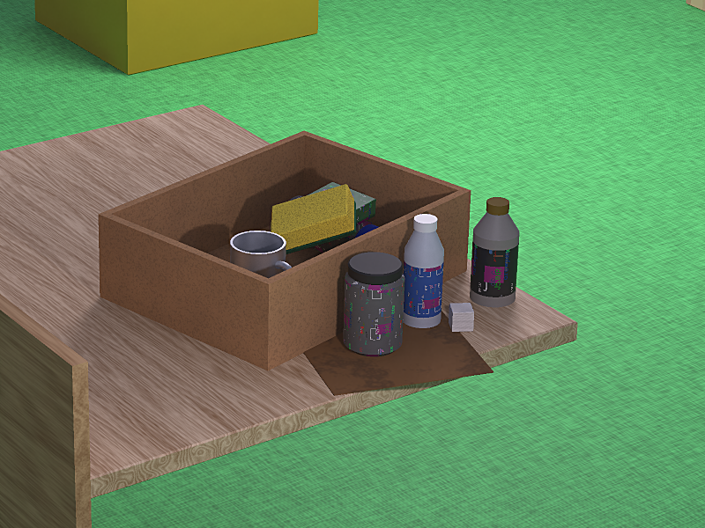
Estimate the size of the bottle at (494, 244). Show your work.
Physical size ≈ 14.7 cm
Edges: (491, 307), (498, 197)
Apparent size = √((498 - 491)² + (307 - 197)²) = 110 px
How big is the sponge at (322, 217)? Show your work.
Physical size ≈ 11.2 cm
Edges: (273, 232), (355, 207)
Apparent size = √((355 - 273)² + (232 - 207)²) = 86 px
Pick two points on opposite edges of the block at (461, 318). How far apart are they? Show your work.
Physical size ≈ 3.6 cm
Edges: (461, 303), (461, 331)
Apparent size = 331 - 303 = 28 px
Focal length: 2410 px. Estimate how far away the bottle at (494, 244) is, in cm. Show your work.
Distance from the camera = focal length × physical size / apparent size = 2410 × 14.7 / 110 = 322.1 cm
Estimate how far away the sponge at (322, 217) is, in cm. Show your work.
Distance from the camera = focal length × physical size / apparent size = 2410 × 11.2 / 86 = 313.9 cm
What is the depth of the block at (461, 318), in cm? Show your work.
Distance from the camera = focal length × physical size / apparent size = 2410 × 3.6 / 28 = 309.9 cm
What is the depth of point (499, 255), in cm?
314.0
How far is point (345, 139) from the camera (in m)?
5.333
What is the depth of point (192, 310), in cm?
305.3
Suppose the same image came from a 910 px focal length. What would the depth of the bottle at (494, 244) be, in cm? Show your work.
Distance from the camera = focal length × physical size / apparent size = 910 × 14.7 / 110 = 121.6 cm
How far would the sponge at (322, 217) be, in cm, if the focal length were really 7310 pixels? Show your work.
Distance from the camera = focal length × physical size / apparent size = 7310 × 11.2 / 86 = 952.0 cm
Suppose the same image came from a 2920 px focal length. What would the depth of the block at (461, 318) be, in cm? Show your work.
Distance from the camera = focal length × physical size / apparent size = 2920 × 3.6 / 28 = 375.4 cm
